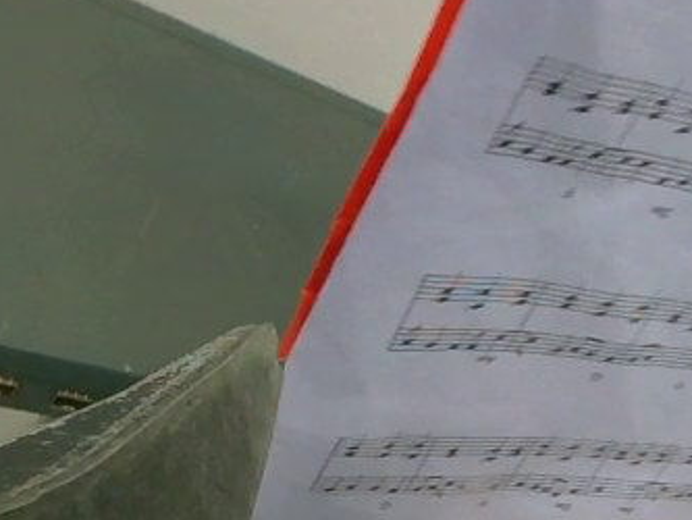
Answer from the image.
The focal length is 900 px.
distance camera the dark grey flat metal box at column 42, row 217
Answer in a sentence. The depth of the dark grey flat metal box at column 42, row 217 is 0.437 m.
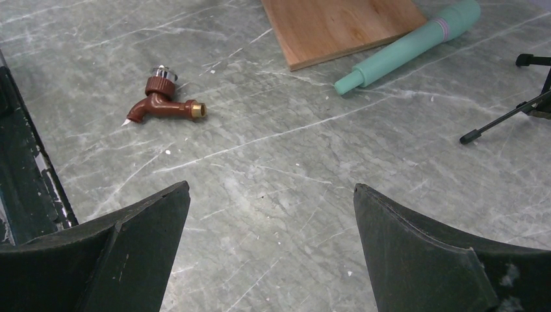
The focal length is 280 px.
distance camera the mint microphone at column 409, row 45
Answer in a sentence. The depth of the mint microphone at column 409, row 45 is 0.380 m.
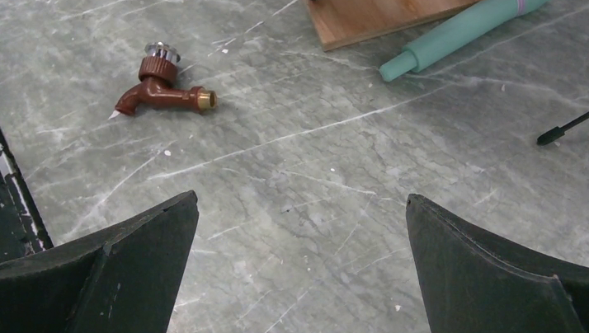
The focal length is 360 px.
distance camera pixel column 186, row 312
Answer in a sentence. The depth of pixel column 186, row 312 is 0.310 m.
